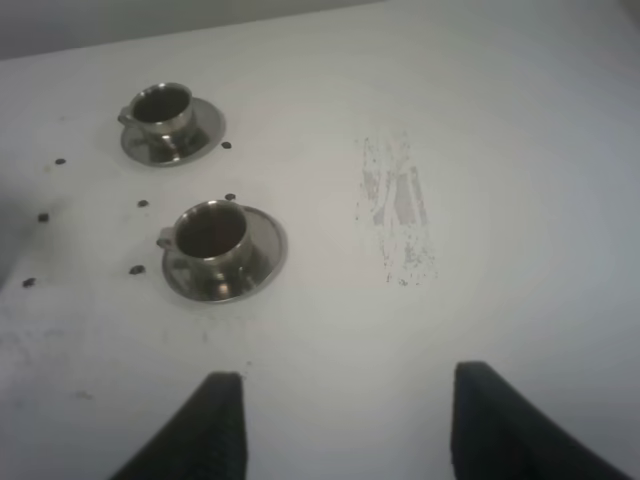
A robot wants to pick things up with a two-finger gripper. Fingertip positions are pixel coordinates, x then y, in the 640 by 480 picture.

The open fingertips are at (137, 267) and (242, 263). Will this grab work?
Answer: No

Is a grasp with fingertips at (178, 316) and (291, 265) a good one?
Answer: No

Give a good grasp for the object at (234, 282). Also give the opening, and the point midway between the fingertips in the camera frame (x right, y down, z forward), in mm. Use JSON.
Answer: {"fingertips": [[165, 278], [269, 234]], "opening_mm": 84, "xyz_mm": [-75, 9, 454]}

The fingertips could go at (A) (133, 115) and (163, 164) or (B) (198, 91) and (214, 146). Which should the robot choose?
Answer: A

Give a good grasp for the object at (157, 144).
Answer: [[123, 148], [211, 111]]

